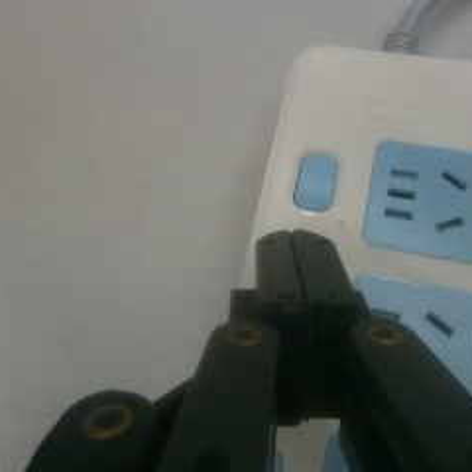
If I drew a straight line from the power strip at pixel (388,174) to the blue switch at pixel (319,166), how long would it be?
Straight line: 0.8 in.
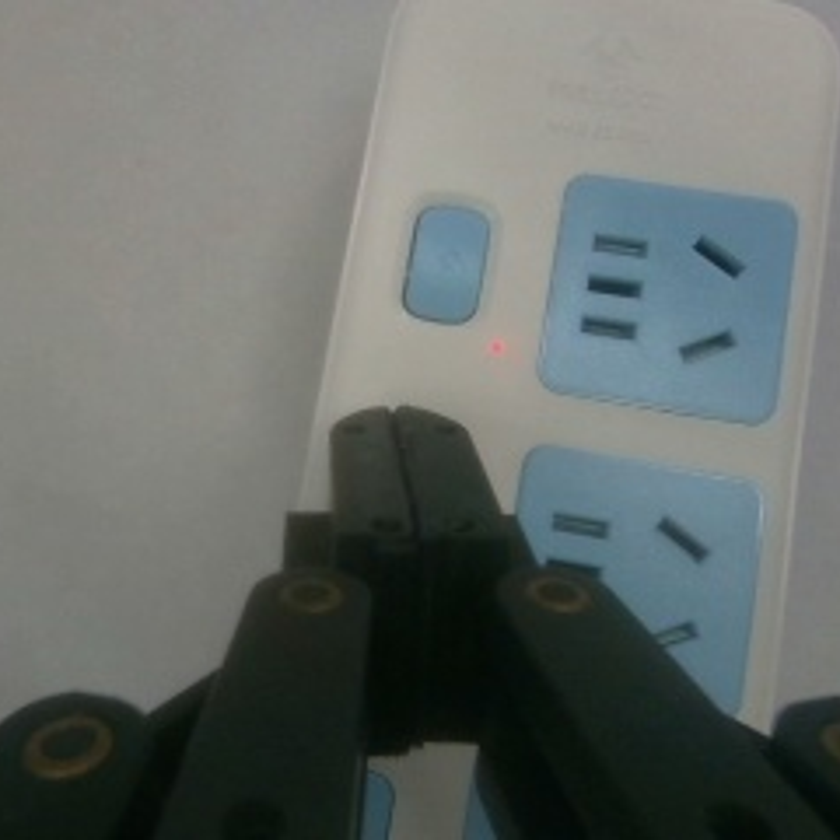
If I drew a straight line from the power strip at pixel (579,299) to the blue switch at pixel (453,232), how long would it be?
Straight line: 0.8 in.
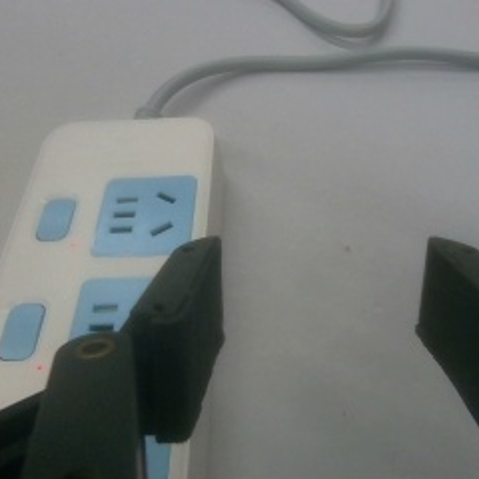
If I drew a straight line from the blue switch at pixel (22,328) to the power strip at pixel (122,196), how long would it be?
Straight line: 2.2 in.
